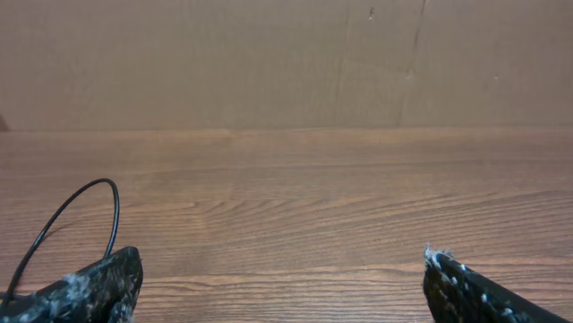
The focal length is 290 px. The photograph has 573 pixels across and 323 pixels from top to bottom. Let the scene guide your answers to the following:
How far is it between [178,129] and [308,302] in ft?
1.527

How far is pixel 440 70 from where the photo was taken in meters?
0.600

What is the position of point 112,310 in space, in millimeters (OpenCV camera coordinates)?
(-50, 42, 82)

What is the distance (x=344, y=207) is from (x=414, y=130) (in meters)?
0.335

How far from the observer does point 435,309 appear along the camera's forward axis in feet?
0.293

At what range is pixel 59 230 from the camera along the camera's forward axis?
34.4 cm

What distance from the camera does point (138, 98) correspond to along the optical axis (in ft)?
1.892

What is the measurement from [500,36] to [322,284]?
24.13 inches

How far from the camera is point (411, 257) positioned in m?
0.319

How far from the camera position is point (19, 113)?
0.572 metres

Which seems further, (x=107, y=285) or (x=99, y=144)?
(x=99, y=144)

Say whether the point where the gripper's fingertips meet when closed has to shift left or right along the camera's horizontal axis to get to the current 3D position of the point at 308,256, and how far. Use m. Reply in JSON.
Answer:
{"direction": "right", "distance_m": 0.024}

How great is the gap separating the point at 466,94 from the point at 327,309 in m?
0.579

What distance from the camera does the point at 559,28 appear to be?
57.9 centimetres

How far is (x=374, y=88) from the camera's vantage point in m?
0.607

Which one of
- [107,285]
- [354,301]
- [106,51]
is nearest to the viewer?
[107,285]

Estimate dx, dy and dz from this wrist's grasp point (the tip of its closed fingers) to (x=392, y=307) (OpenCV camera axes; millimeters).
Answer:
(99, 101, 172)

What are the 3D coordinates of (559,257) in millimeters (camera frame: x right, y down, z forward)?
(305, 106, 323)

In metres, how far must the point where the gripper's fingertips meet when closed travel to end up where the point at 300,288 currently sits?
0.209

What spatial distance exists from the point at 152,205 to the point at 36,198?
165 mm

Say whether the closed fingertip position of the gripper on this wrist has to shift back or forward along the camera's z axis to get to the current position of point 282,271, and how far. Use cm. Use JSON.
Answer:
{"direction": "forward", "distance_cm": 20.5}

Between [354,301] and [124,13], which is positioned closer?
[354,301]

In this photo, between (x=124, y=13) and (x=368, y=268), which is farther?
(x=124, y=13)

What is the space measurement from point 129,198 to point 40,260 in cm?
11.8

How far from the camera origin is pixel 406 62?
58.6 centimetres

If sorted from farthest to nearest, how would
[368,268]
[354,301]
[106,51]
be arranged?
[106,51] → [368,268] → [354,301]

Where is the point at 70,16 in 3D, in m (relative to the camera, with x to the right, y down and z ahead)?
(-0.379, -0.253, 0.502)
